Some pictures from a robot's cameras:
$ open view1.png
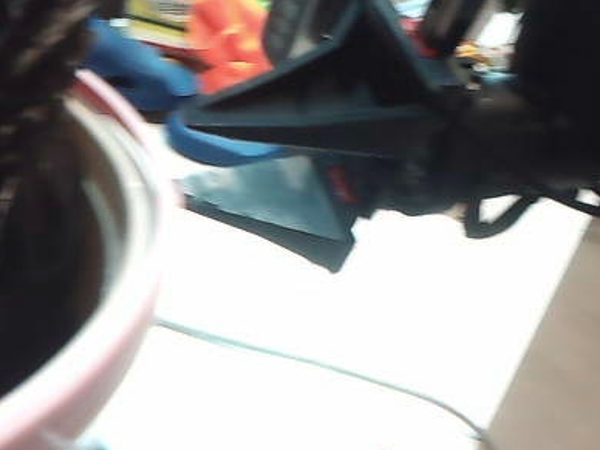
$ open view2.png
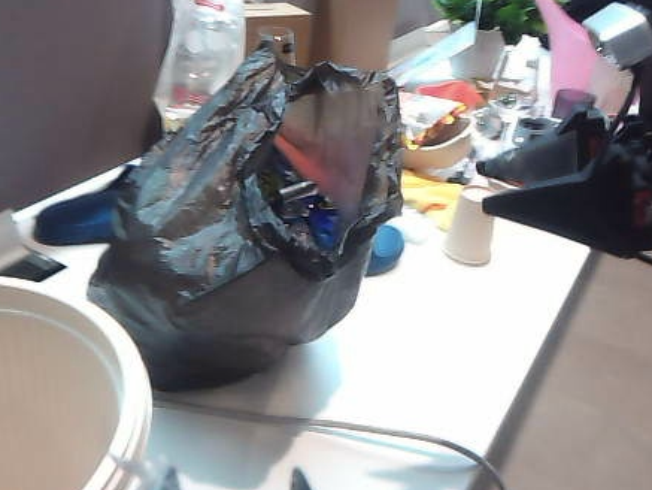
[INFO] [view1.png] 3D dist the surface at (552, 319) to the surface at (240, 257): 184.6 cm.
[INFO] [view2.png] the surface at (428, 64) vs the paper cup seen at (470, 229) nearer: The paper cup seen at (470, 229).
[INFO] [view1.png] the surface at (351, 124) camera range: 24.1 cm.
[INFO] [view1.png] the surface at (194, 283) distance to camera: 62.6 cm.
